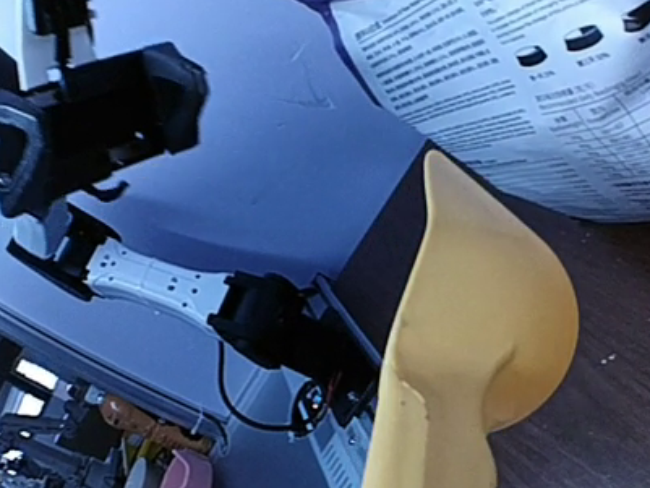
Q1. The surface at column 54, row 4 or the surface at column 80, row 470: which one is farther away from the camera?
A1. the surface at column 80, row 470

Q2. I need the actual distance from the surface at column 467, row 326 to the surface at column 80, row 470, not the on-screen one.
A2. about 1458mm

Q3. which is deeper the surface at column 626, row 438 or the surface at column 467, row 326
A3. the surface at column 626, row 438

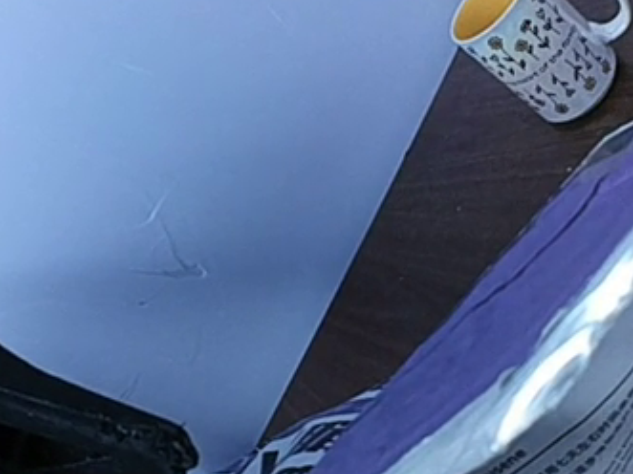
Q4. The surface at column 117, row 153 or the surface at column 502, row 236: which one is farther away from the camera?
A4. the surface at column 117, row 153

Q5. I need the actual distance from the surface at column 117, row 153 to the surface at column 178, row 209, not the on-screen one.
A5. about 91mm

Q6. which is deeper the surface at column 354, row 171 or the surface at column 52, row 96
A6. the surface at column 354, row 171

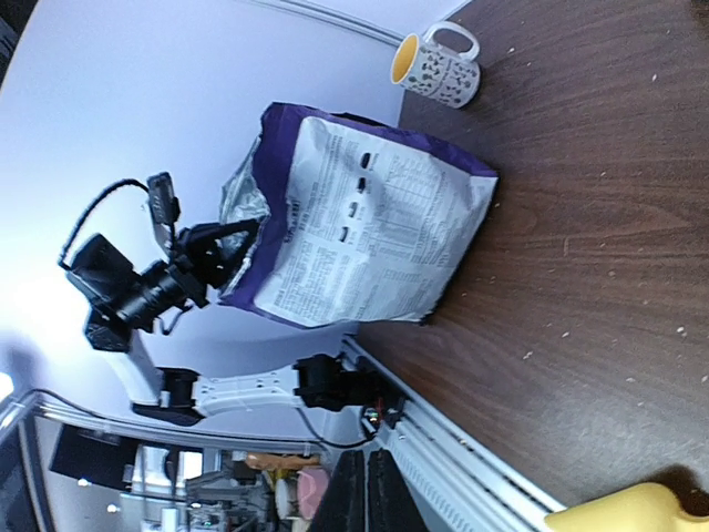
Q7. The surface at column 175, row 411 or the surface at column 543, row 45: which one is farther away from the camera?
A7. the surface at column 175, row 411

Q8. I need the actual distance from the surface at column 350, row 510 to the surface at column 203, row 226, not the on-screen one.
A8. about 389mm

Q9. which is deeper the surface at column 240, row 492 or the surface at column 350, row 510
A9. the surface at column 240, row 492

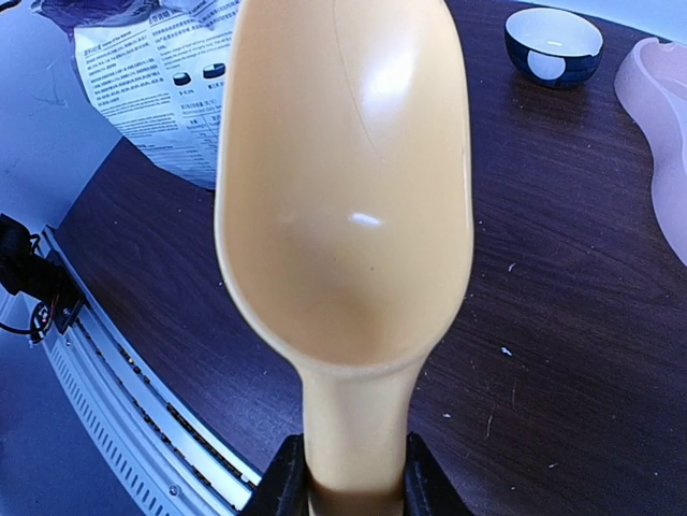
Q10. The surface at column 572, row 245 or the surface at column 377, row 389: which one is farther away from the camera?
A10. the surface at column 572, row 245

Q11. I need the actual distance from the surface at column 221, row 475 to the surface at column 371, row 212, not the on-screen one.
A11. about 291mm

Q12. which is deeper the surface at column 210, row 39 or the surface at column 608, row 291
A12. the surface at column 608, row 291

